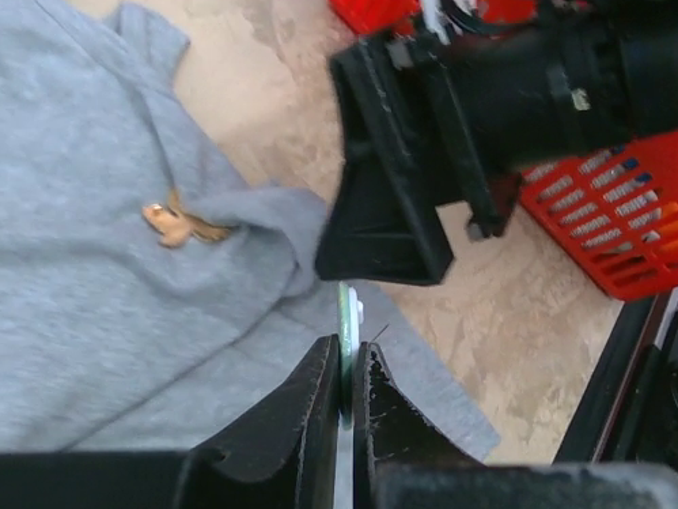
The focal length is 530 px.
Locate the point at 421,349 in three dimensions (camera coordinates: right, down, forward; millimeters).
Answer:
(55, 63, 348)

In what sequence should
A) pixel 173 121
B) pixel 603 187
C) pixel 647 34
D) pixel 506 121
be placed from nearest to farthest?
pixel 647 34
pixel 506 121
pixel 173 121
pixel 603 187

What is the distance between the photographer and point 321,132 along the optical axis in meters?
0.398

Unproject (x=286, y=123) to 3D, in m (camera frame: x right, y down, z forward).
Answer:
(-0.038, -0.094, 0.388)

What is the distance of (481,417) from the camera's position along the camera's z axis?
0.343 meters

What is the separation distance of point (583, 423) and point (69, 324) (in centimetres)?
34.7

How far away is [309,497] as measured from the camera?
0.077 metres

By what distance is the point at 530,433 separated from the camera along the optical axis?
1.165 ft

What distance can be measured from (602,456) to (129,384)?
0.329 m

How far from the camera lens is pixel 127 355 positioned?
0.881 feet

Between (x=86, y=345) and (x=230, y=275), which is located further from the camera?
(x=230, y=275)

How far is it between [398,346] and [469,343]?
0.060 m

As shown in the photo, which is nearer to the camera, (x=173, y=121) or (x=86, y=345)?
(x=86, y=345)

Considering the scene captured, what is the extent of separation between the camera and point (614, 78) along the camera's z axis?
17.9cm

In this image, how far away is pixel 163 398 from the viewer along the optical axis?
0.877 feet

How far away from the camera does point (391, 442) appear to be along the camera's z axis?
0.078 meters

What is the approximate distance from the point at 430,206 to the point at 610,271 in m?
0.297

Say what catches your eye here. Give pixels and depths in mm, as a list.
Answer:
- thin green-white disc [345, 310]: 144 mm
- brooch [173, 222]: 299 mm
